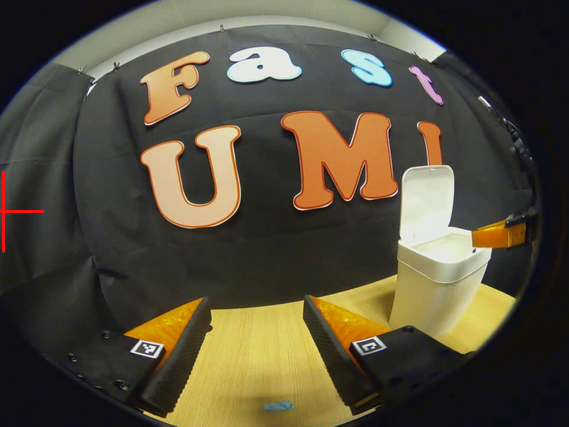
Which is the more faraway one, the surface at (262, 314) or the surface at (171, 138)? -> The surface at (262, 314) sits farther back.
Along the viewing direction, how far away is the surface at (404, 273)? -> Roughly 359 millimeters from the viewpoint.
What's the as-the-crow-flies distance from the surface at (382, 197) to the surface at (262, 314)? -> It's about 599 millimeters.
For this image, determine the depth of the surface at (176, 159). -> 481 millimeters, roughly.
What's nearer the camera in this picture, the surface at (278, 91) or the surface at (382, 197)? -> The surface at (278, 91) sits closer.
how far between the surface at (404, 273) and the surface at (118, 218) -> approx 884 millimeters
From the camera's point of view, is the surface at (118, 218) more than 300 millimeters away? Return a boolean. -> true
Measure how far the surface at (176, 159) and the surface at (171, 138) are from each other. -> 82 millimeters
